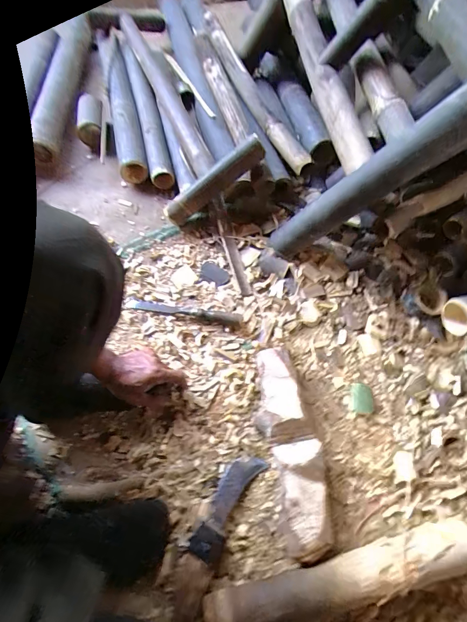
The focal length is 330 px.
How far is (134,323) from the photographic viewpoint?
692 mm

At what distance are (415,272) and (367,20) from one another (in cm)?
49.2

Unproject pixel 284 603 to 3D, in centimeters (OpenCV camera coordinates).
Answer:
(7.1, 40.3, 45.9)

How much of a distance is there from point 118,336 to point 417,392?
0.598 m

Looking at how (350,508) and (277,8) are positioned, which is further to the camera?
(277,8)

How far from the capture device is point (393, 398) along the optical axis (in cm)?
63.9

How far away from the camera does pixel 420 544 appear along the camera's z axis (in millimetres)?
495

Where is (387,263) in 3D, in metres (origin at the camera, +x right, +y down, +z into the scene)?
(0.351, -0.107, 0.758)

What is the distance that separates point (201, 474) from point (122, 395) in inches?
7.59

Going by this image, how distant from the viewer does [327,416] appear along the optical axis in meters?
0.631

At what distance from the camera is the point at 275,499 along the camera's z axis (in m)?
0.567

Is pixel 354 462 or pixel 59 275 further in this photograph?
pixel 354 462

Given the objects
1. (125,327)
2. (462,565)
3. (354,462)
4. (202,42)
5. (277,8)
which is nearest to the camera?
(462,565)

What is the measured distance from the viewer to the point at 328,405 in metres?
0.640

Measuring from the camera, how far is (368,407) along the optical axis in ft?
2.088

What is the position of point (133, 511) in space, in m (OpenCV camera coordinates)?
(-0.163, 0.327, 0.543)

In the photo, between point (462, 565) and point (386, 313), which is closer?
point (462, 565)

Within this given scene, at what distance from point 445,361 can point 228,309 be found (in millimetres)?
449

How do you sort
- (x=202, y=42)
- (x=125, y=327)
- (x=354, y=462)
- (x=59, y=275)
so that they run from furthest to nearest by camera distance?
(x=202, y=42)
(x=125, y=327)
(x=354, y=462)
(x=59, y=275)

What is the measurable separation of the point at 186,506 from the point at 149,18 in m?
1.295

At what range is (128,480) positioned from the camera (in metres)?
0.567

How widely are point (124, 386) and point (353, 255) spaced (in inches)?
22.31

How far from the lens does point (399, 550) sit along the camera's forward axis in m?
0.495
